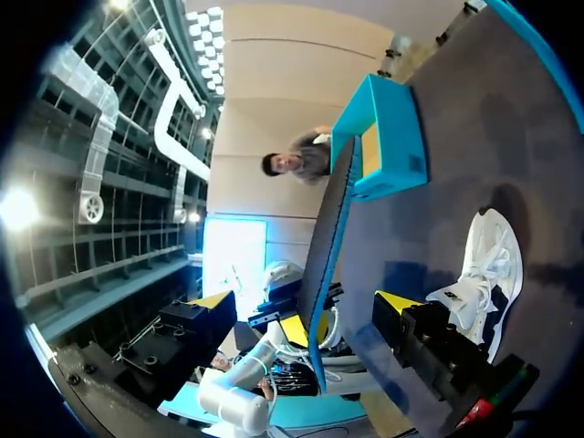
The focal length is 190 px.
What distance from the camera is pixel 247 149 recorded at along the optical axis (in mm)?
1927

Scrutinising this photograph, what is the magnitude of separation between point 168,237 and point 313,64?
6196 millimetres

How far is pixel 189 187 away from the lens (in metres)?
5.410

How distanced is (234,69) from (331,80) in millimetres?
1103

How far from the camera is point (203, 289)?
5.469 ft

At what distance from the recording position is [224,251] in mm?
1753

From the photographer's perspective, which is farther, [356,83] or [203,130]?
[203,130]

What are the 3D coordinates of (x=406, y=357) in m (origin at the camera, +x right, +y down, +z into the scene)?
(0.044, 0.058, 0.060)

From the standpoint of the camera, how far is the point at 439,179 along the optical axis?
34.8 centimetres

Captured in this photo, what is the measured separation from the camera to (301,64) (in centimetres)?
152.3

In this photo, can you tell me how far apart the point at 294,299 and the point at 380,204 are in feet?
1.577

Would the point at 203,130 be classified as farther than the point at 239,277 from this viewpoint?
Yes

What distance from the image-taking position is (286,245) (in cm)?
199.8

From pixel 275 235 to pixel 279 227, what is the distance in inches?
3.86

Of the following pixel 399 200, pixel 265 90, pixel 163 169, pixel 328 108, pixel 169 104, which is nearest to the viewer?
pixel 399 200

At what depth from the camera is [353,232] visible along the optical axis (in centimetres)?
83.5

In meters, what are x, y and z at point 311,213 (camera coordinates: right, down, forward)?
(0.068, -0.111, 2.065)
